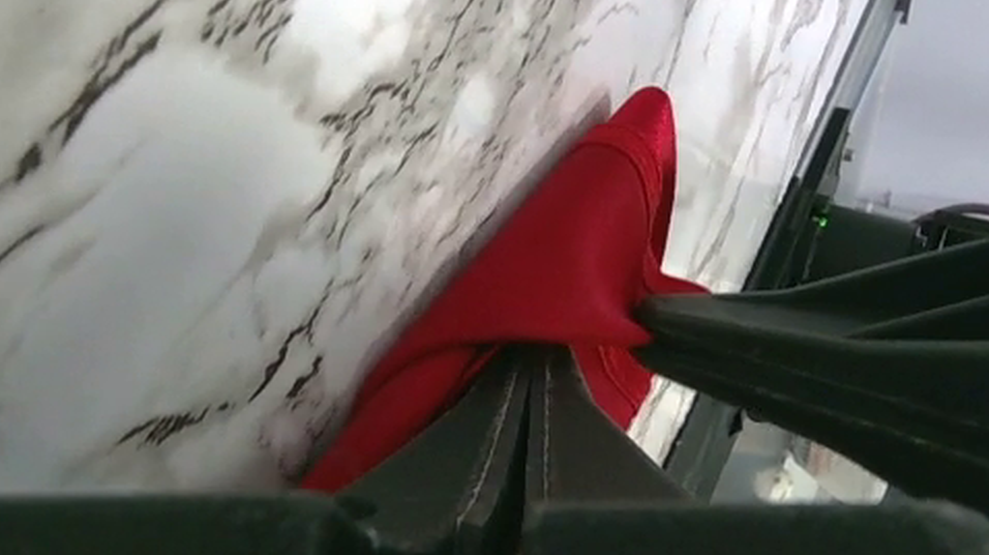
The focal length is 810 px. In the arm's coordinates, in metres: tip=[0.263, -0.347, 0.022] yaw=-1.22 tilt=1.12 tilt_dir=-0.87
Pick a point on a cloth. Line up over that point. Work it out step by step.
Cloth: pixel (570, 266)
Going straight down, the gripper lands at: (533, 352)
Gap right in the picture ≈ 0.001 m
Gap up in the picture ≈ 0.020 m
Picture right, in the arm's axes = (cos(yaw), sin(yaw)) = (cos(-1.22), sin(-1.22)) = (0.344, -0.939)
Picture up, in the arm's axes = (-sin(yaw), cos(yaw)) = (0.939, 0.344)
Move = gap right · picture right + gap up · picture up = 0.001 · (0.344, -0.939) + 0.020 · (0.939, 0.344) = (0.019, 0.006) m
Goal = tip + move = (0.263, -0.347) + (0.019, 0.006) = (0.282, -0.341) m
Length of the move = √(0.019² + 0.006²) = 0.01992 m
Lined up already (within 0.02 m)? 0.01992 < 0.02, so yes
